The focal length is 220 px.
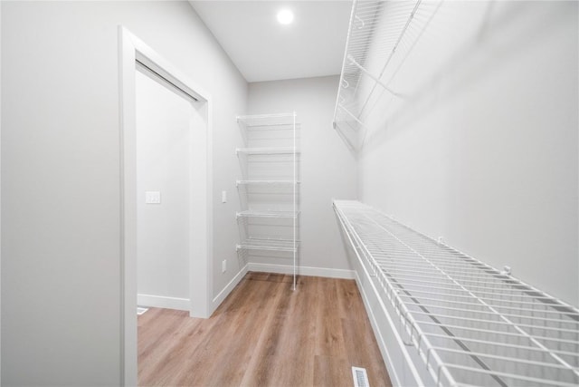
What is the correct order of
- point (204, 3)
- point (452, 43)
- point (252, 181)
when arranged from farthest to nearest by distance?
point (252, 181), point (204, 3), point (452, 43)

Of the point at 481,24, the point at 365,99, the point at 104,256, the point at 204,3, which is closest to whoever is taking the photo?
the point at 481,24

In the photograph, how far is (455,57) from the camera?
695 millimetres

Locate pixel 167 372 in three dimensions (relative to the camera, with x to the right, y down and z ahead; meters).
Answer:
(-0.77, 1.13, 1.37)

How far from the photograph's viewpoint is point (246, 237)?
2844mm

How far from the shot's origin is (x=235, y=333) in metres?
1.71

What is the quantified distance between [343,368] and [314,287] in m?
1.08

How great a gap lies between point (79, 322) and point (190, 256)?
105cm

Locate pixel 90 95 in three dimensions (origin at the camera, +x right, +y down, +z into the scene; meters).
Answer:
(-0.86, -0.42, 0.94)

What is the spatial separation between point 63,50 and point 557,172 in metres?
1.56

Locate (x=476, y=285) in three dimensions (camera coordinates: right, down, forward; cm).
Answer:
(48, 24, 55)

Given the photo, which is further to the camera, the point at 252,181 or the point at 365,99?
the point at 252,181

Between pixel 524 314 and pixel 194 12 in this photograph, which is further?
pixel 194 12

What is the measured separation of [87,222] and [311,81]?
2622 mm

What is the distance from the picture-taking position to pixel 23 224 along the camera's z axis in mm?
762

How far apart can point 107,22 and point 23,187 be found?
82 cm

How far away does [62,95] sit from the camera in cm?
85

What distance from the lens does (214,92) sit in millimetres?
2057

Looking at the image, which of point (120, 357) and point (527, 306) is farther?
point (120, 357)

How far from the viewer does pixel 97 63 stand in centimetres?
97

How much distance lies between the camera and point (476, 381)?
1.86 ft

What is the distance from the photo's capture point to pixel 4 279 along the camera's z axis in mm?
721

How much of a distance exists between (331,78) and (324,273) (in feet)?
7.98
